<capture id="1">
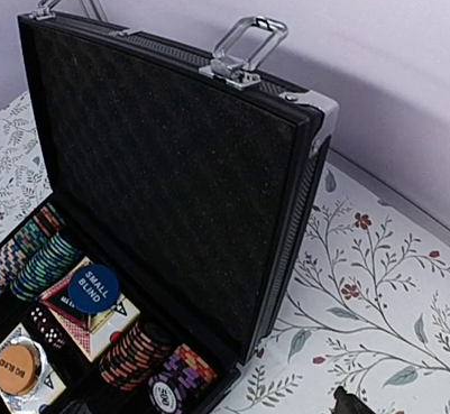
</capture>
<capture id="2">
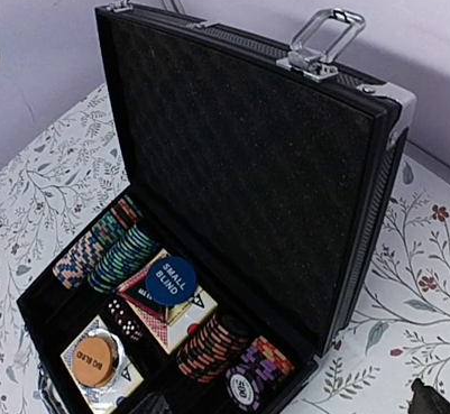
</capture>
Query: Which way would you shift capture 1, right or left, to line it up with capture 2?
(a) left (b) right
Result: b
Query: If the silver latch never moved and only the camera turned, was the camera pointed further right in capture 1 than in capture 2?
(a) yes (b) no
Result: a
